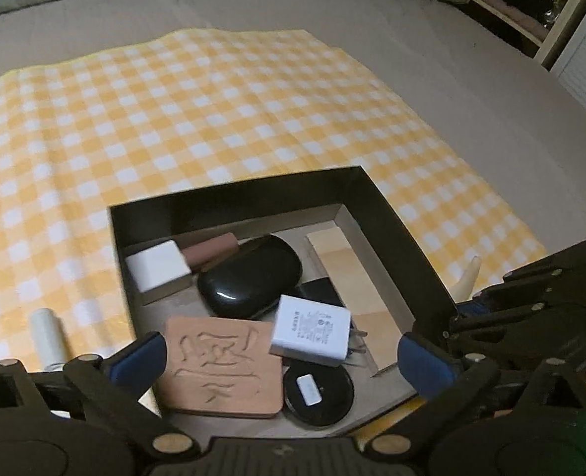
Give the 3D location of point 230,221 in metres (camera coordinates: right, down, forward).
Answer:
(-0.047, -0.012, 0.278)

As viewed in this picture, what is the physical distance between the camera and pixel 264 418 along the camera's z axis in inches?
8.39

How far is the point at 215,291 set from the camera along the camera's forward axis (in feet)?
0.779

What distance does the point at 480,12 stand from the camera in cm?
109.4

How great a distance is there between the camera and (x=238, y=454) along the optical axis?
5.5cm

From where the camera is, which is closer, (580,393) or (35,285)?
(580,393)

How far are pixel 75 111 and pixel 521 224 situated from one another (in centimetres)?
56.3

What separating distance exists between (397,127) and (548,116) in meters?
0.593

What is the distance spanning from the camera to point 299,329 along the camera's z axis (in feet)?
0.709

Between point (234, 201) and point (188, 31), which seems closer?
point (234, 201)

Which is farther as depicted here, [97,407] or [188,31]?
[188,31]

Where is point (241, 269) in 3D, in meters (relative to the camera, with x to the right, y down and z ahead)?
(-0.035, 0.021, 0.251)

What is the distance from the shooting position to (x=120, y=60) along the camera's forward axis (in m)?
0.411

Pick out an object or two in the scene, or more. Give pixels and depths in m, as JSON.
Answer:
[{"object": "yellow checked cloth", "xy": [133, 125], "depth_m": 0.348}, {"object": "white block", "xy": [156, 267], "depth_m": 0.240}, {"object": "wooden block", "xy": [355, 279], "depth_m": 0.281}, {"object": "brown tube", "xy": [211, 248], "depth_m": 0.264}, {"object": "carved wooden coaster", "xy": [218, 366], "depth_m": 0.213}, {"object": "black open box", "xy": [376, 205], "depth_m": 0.282}]

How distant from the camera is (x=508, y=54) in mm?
969

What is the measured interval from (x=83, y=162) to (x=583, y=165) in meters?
0.930

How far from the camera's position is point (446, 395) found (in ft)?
0.239

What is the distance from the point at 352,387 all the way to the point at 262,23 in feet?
1.989
